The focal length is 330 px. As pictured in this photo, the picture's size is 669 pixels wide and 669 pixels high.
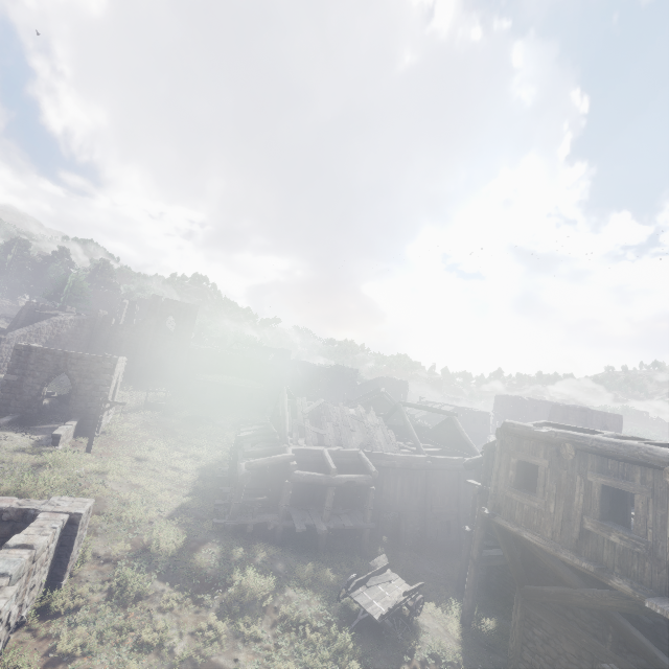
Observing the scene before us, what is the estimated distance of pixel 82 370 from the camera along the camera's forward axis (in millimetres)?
24094

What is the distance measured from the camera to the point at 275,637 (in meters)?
10.9

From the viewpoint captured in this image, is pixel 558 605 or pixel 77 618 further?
pixel 558 605

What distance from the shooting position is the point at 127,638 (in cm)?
955

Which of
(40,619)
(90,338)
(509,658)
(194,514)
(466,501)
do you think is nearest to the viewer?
(40,619)

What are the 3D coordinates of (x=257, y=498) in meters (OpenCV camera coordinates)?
(-4.35, 9.27, 18.95)

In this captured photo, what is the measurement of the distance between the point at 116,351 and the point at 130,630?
1569 inches

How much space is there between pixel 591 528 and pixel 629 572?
1004 millimetres

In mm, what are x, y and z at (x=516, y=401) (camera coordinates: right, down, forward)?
(29720, 10985, 54500)

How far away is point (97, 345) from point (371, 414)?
120ft

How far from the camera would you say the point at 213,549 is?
13984 millimetres

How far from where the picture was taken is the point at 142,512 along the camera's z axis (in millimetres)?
15016

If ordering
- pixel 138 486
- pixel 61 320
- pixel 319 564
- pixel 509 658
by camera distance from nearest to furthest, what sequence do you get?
pixel 509 658 < pixel 319 564 < pixel 138 486 < pixel 61 320

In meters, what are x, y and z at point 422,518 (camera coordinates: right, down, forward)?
(5.51, 11.51, 20.86)

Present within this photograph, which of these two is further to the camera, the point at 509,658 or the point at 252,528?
the point at 252,528

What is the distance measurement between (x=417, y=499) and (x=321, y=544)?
23.6ft

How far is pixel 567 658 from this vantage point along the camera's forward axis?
10070 millimetres

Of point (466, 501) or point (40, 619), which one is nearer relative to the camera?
point (40, 619)

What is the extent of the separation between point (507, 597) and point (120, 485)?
20.2 metres

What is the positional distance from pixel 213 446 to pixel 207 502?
35.9 feet

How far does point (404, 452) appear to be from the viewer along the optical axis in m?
22.8

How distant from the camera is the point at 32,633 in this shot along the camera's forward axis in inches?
352

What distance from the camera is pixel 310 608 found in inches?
481
